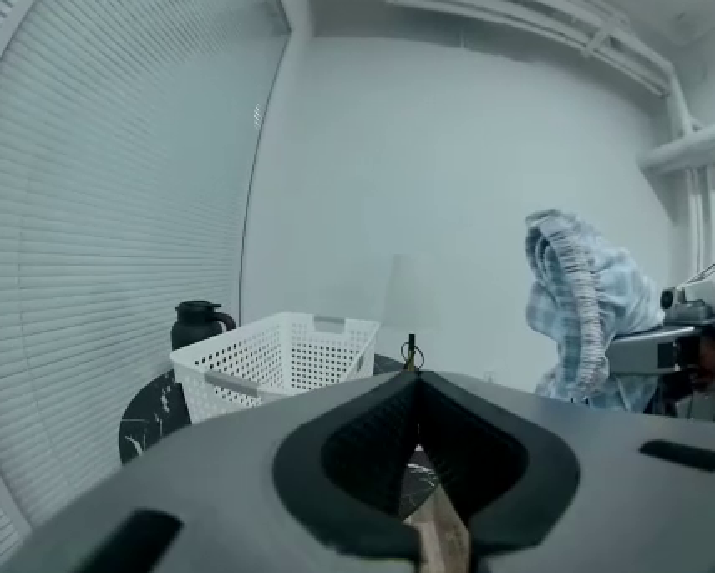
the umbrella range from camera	not in frame
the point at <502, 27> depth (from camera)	109.9 cm
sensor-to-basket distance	61.7 cm
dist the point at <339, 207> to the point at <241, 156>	57.9 cm
